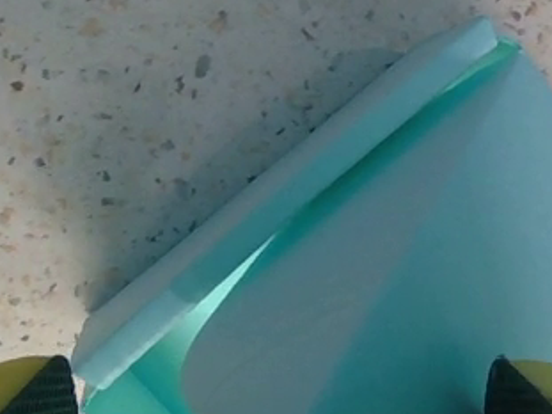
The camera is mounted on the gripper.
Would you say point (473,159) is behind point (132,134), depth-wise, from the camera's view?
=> no
